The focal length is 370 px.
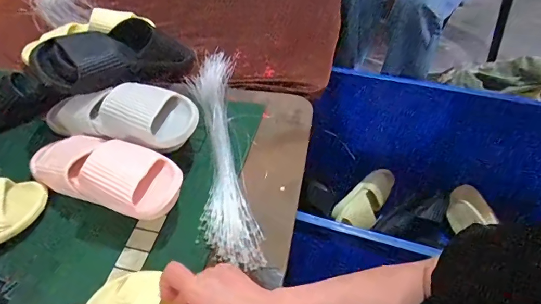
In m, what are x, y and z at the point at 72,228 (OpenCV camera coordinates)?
(-0.294, 0.113, 0.551)

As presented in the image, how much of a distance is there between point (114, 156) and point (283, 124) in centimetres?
29.3

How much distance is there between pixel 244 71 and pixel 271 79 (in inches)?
3.32

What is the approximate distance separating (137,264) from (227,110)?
30.2 cm

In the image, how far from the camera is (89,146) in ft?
1.900

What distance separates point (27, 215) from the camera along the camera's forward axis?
0.536 m

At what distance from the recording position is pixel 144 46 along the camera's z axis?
69.9 centimetres

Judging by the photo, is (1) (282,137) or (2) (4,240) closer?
(2) (4,240)

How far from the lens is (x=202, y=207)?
553mm

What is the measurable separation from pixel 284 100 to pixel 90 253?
40.8 centimetres

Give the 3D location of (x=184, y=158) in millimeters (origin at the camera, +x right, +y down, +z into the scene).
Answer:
(-142, 11, 613)

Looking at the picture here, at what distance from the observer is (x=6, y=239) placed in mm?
513

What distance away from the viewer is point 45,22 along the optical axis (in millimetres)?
943

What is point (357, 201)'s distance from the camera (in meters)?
1.109

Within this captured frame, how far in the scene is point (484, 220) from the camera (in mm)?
1000

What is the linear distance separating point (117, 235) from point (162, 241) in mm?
73

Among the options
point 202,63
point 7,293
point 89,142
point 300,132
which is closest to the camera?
point 7,293

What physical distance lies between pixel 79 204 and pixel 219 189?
0.215 m

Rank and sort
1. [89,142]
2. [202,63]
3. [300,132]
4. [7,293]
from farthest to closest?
[202,63]
[300,132]
[89,142]
[7,293]

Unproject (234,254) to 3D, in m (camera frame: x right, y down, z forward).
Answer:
(-0.049, 0.139, 0.502)

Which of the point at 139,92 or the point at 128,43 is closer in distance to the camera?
the point at 139,92

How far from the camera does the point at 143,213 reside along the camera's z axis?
50.6 cm

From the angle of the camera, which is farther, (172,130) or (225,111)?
(225,111)
